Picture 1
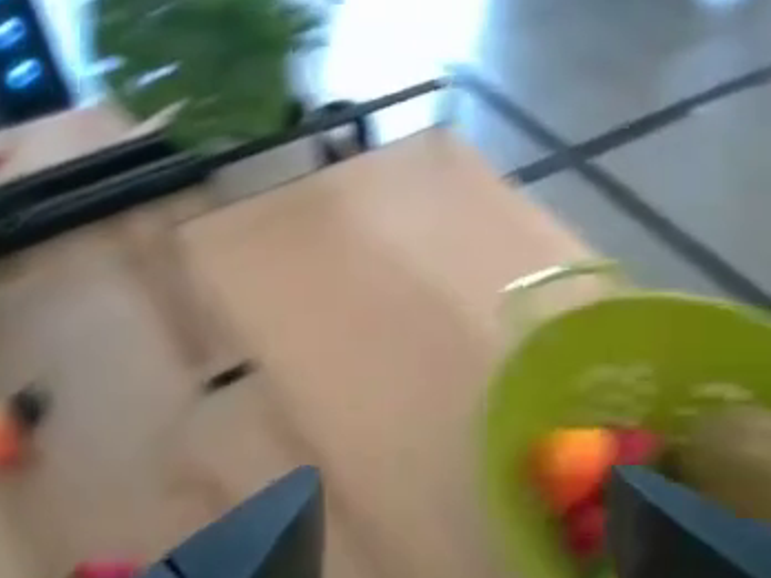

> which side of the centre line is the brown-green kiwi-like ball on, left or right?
right
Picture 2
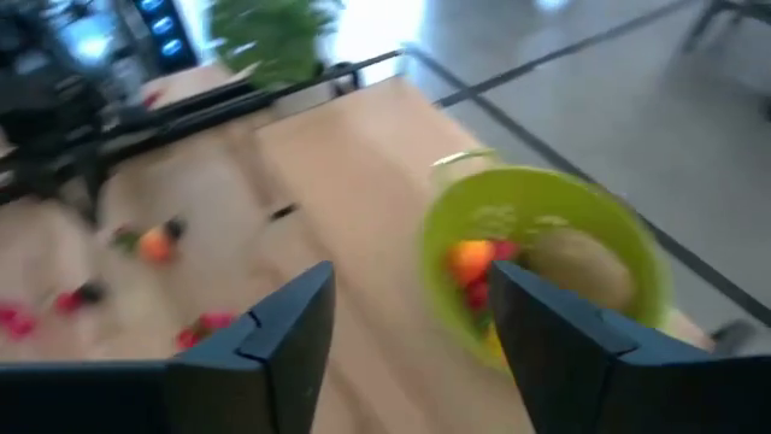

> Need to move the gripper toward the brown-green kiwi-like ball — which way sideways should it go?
right
